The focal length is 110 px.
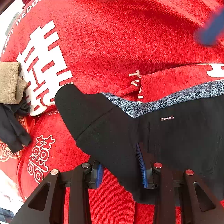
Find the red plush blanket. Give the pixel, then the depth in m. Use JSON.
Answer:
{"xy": [121, 42], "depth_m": 0.248}

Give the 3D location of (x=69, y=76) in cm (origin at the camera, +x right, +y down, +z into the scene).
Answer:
(-14.4, -12.0, 32.6)

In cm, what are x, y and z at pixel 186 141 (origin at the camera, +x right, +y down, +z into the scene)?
(11.6, 4.5, 13.1)

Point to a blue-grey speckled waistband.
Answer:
(181, 97)

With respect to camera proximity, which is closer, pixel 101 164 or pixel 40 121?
pixel 101 164

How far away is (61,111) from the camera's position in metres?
0.086

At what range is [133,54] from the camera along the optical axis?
262 mm

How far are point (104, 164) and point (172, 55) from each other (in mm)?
312

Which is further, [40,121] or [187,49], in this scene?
[40,121]

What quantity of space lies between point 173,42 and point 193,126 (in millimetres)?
233

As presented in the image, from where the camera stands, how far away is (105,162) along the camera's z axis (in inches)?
3.29

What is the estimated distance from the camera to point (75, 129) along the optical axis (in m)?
0.085

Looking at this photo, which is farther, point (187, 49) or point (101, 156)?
point (187, 49)

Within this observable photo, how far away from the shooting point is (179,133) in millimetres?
143

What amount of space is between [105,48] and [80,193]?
0.314 metres

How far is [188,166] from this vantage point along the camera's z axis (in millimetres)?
106

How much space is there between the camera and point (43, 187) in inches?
1.83

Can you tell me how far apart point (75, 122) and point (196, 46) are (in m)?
0.355

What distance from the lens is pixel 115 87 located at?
324 mm
